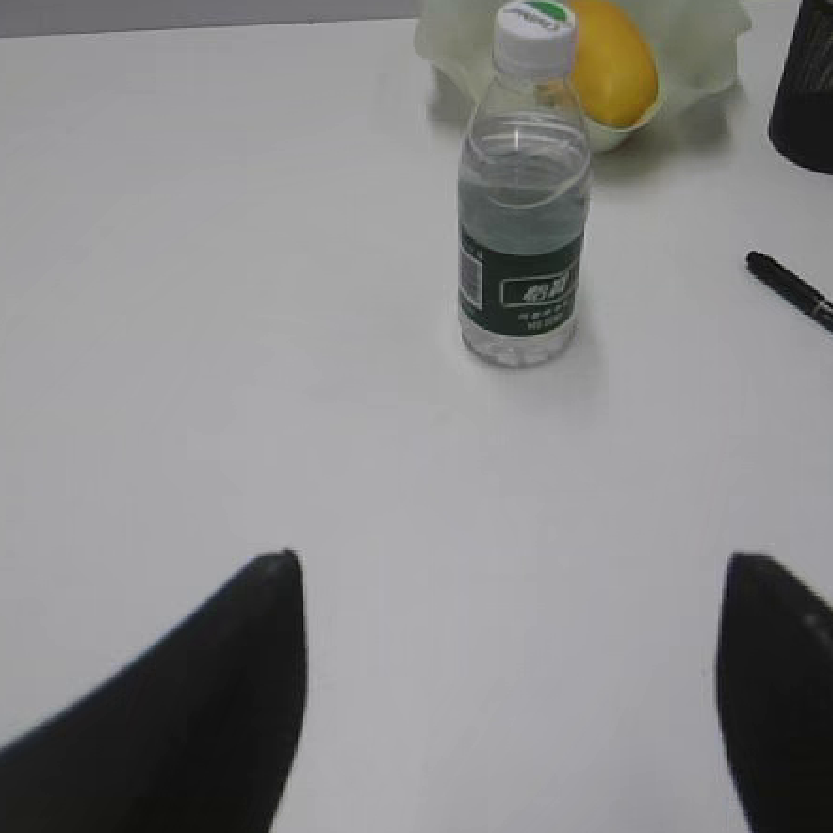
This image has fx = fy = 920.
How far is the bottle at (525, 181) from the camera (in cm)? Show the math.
True span ≈ 5.5 cm
Edges: (458, 181), (588, 181)
Apparent span = 588 - 458 = 130 px
Distance = focal length · true span / apparent span = 920 · 5.5 / 130 = 38.9 cm
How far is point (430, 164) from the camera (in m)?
0.568
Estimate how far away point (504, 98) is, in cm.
37.1
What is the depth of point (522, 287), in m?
0.419
